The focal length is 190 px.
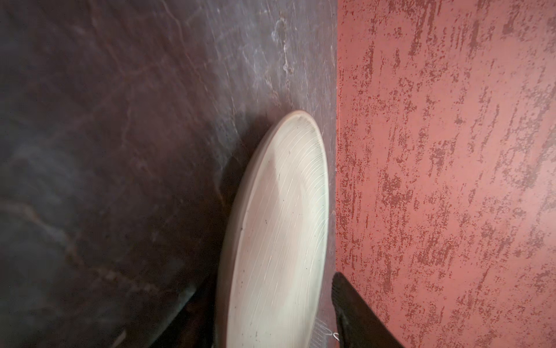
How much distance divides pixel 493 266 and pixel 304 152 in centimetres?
45.3

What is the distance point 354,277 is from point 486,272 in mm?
264

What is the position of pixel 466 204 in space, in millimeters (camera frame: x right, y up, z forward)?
(334, -51, 341)

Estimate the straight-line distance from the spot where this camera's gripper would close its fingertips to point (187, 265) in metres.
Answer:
0.043

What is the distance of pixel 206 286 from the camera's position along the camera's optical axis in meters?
0.083

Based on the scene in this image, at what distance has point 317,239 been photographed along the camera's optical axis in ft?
0.762

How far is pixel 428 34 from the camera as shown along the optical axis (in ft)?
0.925

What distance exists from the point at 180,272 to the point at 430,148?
0.402m

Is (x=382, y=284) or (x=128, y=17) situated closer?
(x=128, y=17)

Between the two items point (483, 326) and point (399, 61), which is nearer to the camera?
point (399, 61)

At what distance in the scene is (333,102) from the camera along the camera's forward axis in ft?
1.068

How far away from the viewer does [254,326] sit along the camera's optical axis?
13.0 centimetres

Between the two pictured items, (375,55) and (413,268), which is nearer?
(375,55)

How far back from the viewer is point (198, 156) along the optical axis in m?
0.095

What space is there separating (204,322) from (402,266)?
0.514 metres

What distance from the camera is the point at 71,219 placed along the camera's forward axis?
0.188 feet

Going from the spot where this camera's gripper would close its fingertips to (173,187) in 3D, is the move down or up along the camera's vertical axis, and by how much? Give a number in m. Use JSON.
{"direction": "up", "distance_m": 0.045}

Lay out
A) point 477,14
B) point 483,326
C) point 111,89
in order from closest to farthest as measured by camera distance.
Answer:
1. point 111,89
2. point 477,14
3. point 483,326

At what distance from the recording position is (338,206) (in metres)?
0.468

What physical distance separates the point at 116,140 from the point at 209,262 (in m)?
0.073

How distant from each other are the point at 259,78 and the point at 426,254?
19.04 inches

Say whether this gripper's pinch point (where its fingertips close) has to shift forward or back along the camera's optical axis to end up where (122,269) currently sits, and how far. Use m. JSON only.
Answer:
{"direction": "back", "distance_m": 0.024}

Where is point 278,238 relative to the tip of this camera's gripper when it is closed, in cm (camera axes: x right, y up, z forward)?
(0.3, 0.2, 6.1)

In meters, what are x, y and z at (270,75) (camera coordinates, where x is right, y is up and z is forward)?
(-0.004, 0.068, 0.146)

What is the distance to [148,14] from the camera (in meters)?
0.070

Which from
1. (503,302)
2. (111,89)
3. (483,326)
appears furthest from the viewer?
(483,326)

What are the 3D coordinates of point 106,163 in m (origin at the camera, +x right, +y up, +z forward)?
(-0.055, 0.003, 0.063)
